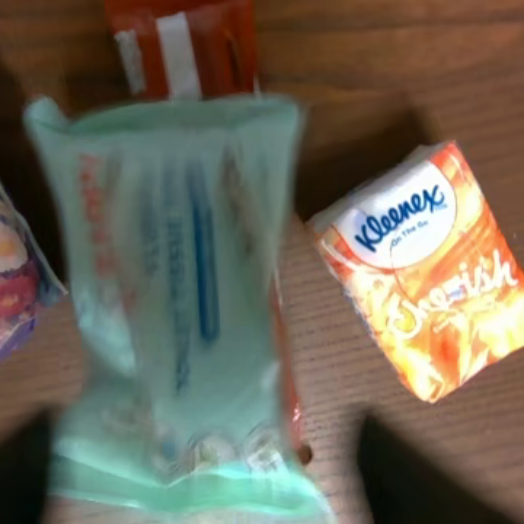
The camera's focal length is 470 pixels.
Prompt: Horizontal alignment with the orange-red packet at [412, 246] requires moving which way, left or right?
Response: right

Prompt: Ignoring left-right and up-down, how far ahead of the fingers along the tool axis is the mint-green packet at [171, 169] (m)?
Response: 0.054

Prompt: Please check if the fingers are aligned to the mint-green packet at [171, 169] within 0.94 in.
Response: no

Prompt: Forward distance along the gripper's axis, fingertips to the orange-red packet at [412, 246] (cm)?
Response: 6.3

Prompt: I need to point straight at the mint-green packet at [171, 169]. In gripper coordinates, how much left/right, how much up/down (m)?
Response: left by 0.007 and up by 0.039

